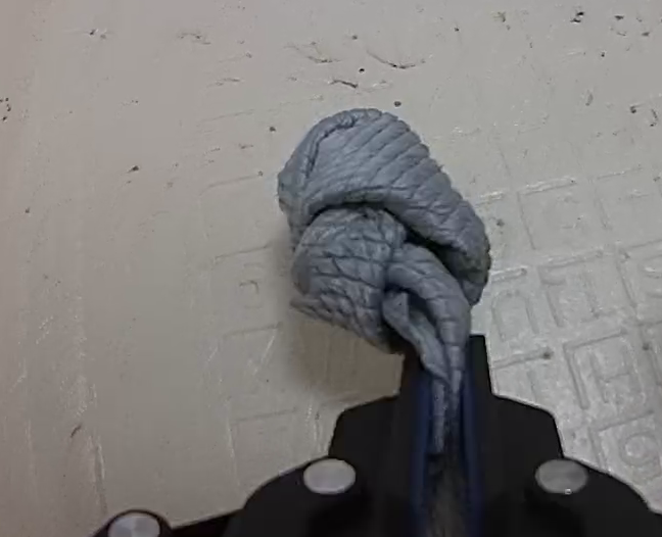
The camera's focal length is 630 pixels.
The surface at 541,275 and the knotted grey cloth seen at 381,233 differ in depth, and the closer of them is the knotted grey cloth seen at 381,233.
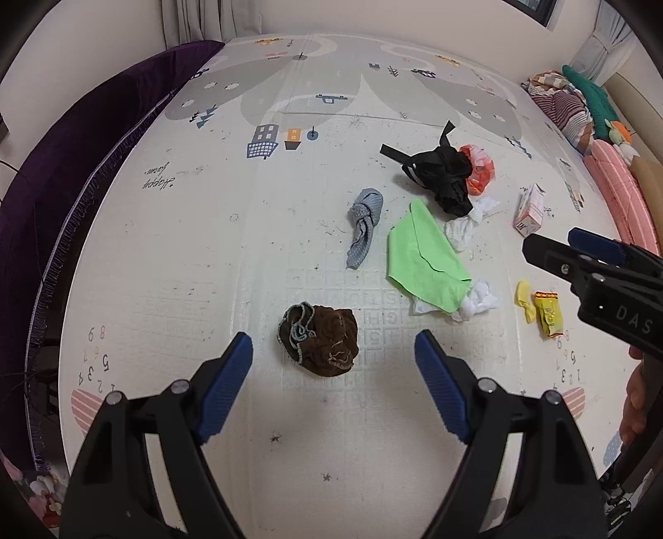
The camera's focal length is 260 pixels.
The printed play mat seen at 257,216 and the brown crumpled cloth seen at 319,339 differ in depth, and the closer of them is the brown crumpled cloth.
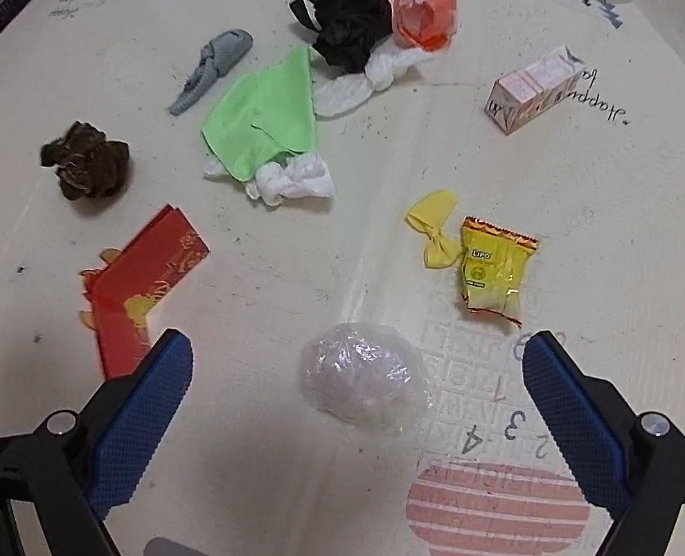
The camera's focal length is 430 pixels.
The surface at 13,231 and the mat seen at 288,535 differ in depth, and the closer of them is the mat seen at 288,535.
